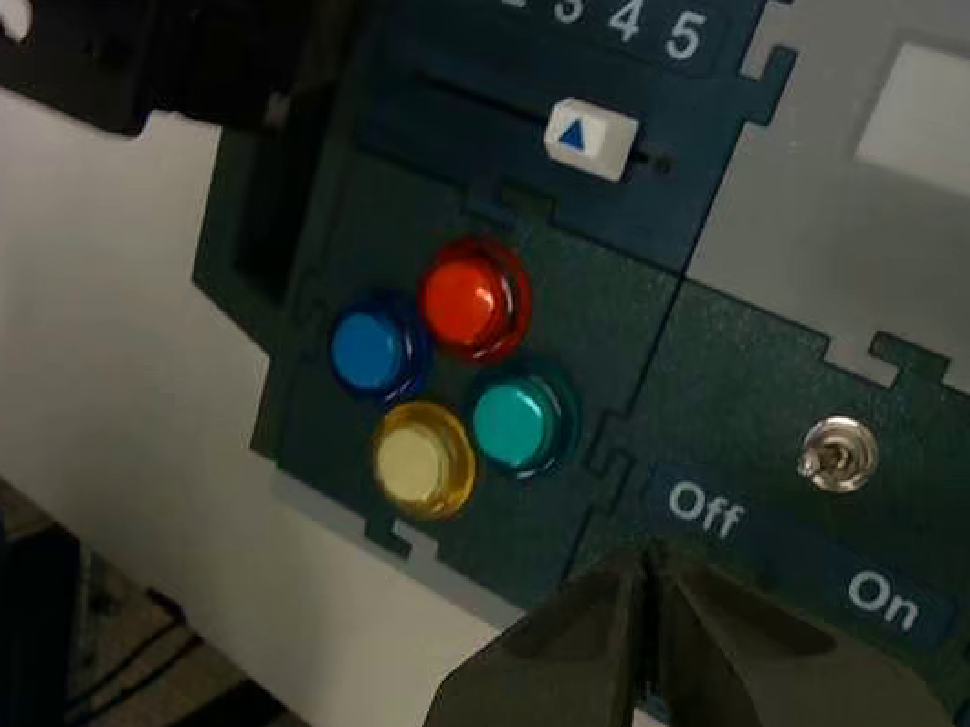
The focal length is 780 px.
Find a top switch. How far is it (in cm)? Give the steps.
Location: (590, 136)
Edge pixels: (548, 124), (629, 152)
Apparent span = sqrt((629 - 548)^2 + (152 - 124)^2) = 86 px
Real span: about 1.9 cm
Depth = focal length * real span / apparent span = 780 * 1.9 / 86 = 17.2 cm
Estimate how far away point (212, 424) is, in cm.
36.5
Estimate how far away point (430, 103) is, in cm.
20.1
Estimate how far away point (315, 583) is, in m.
0.357
